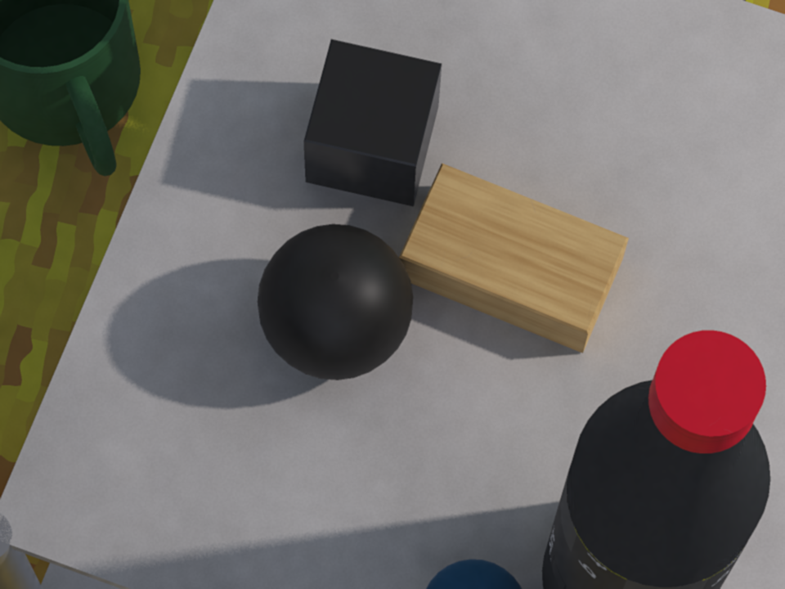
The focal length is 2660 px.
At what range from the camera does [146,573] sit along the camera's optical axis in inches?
36.70

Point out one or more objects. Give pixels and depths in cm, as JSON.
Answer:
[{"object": "block", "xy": [513, 257], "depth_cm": 94.7}, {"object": "bottle", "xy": [666, 475], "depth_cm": 75.4}]

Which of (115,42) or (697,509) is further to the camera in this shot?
(115,42)

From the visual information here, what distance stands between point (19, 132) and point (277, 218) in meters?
0.331

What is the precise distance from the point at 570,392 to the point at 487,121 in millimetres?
109

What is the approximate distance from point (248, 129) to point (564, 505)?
22.6 cm

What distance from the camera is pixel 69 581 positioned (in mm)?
1066

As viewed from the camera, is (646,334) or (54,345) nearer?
(646,334)

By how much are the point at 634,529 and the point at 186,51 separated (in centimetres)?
57.0

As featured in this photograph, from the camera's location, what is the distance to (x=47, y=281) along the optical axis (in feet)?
4.113

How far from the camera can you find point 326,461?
3.104 ft

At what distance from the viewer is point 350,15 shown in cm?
100.3

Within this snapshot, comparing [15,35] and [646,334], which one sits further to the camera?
[15,35]

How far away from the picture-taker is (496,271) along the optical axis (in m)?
0.945

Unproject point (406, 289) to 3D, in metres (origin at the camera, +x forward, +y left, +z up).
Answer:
(0.927, -0.005, 0.002)

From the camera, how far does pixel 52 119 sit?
124.4 centimetres

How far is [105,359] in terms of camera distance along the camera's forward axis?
0.957 m

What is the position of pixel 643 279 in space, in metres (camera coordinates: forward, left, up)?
(0.970, -0.092, 0.006)
